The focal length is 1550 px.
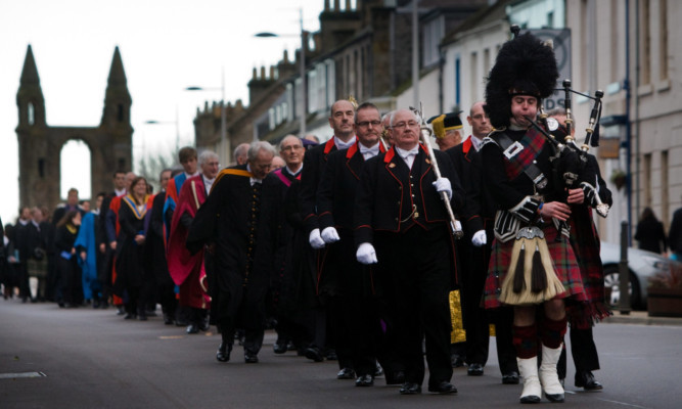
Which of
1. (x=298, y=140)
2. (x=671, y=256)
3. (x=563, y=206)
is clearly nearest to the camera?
(x=563, y=206)

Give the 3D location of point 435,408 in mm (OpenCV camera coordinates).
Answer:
(593, 1286, 9758)

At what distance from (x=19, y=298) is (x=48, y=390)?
1094 inches

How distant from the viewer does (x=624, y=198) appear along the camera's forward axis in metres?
35.1

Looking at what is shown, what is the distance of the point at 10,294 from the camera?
38219 millimetres

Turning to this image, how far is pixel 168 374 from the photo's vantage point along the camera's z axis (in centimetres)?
1258

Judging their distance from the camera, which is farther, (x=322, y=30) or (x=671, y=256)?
(x=322, y=30)

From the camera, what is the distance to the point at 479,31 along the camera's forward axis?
156 ft

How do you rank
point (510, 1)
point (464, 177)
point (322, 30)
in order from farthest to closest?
1. point (322, 30)
2. point (510, 1)
3. point (464, 177)

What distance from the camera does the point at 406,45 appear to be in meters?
61.0

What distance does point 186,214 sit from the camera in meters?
18.5

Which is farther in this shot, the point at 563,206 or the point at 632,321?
the point at 632,321

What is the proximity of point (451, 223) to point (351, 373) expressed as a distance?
1970 mm

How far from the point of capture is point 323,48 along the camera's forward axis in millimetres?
73438

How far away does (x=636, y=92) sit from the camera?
3484 centimetres

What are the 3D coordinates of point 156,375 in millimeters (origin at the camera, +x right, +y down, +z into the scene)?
(-1483, 1380, 12469)

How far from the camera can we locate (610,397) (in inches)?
403

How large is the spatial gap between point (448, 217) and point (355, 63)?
5507 centimetres

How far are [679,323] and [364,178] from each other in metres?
9.60

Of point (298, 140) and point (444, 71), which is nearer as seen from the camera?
point (298, 140)

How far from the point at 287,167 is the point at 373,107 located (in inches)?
120

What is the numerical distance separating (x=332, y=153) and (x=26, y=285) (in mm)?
23889

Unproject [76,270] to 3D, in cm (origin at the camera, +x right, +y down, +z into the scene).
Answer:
(-514, 128, 3002)
